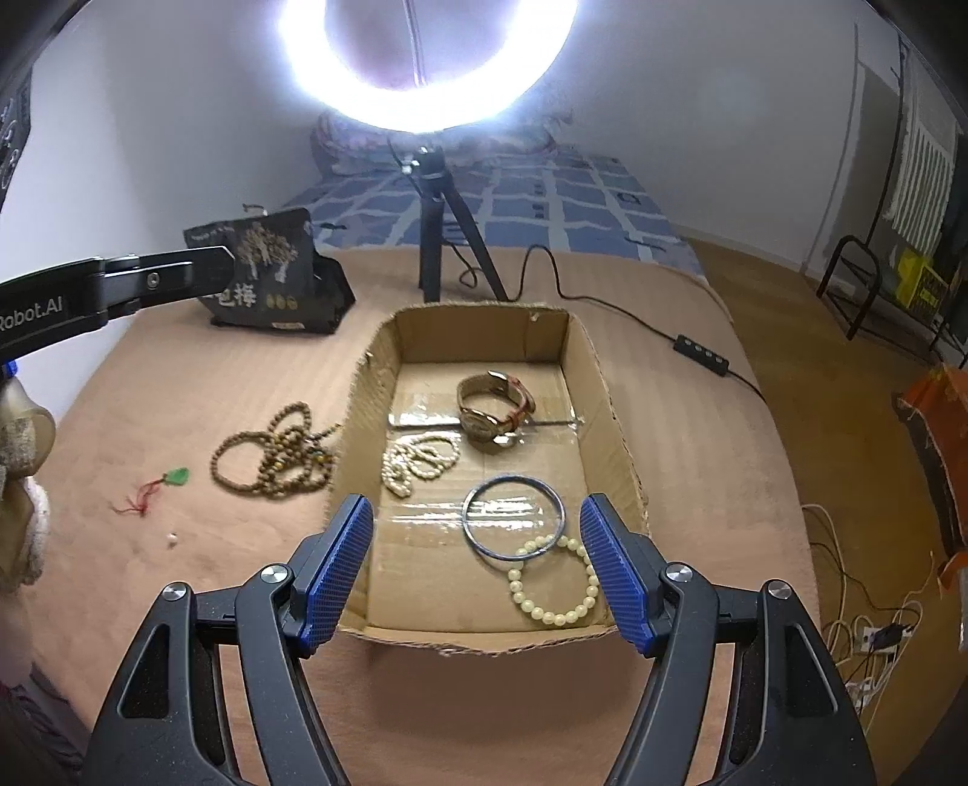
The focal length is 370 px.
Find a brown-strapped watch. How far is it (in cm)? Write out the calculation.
Position in the image: (482, 427)
Edges: (459, 414), (529, 393)
Size in the image = √((529 - 459)² + (414 - 393)²) = 73 px
Real size ≈ 5.9 cm
Depth = focal length × real size / size in the image = 370 × 5.9 / 73 = 29.9 cm
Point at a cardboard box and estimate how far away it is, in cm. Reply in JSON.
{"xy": [425, 587], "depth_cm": 21.7}
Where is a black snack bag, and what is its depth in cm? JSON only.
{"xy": [284, 288], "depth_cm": 36.4}
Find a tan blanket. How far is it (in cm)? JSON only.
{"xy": [405, 716], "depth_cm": 16.4}
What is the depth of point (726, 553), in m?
0.224
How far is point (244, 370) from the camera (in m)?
0.366
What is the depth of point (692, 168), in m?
1.150
